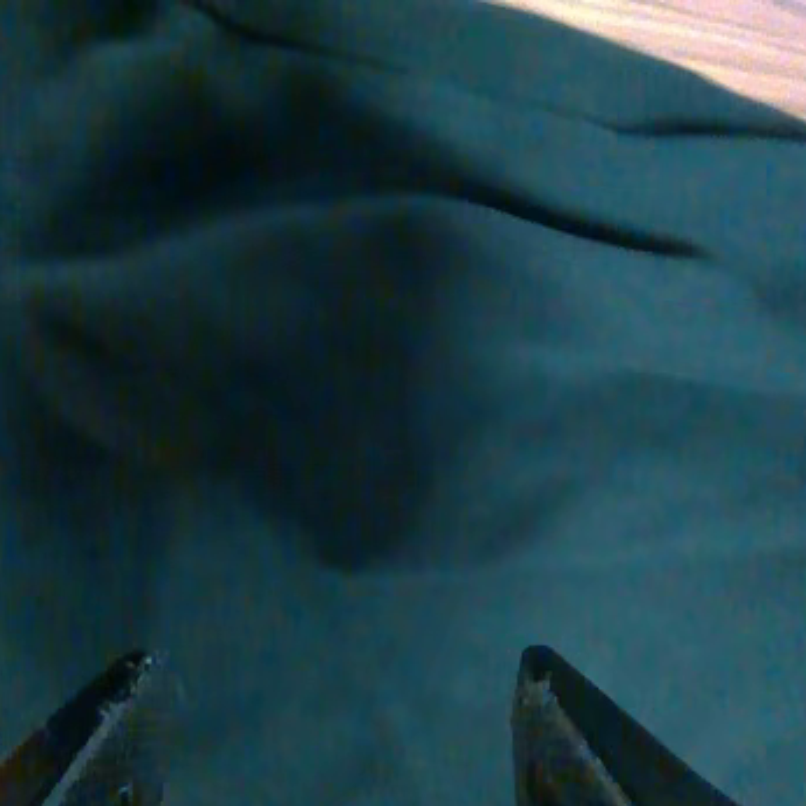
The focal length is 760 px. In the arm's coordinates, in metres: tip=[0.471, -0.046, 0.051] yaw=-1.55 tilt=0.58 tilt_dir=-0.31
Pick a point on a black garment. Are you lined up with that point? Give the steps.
Black garment: at (497, 352)
Going straight down, the gripper lands at: (260, 613)
Offset right in the picture ~ 0.050 m
Offset up in the picture ~ 0.055 m
Picture right, in the arm's axes = (cos(yaw), sin(yaw)) = (cos(-1.55), sin(-1.55)) = (0.021, -1.000)
Picture up, in the arm's axes = (-sin(yaw), cos(yaw)) = (1.000, 0.021)
Move = offset right * picture right + offset up * picture up = 0.050 * (0.021, -1.000) + 0.055 * (1.000, 0.021) = (0.056, -0.049) m
New position = tip + move = (0.471, -0.046) + (0.056, -0.049) = (0.527, -0.095) m
Length of the move = sqrt(0.056**2 + (-0.049)**2) = 0.074 m
Lined up (within 0.02 m)? 0.074 >= 0.02, so no
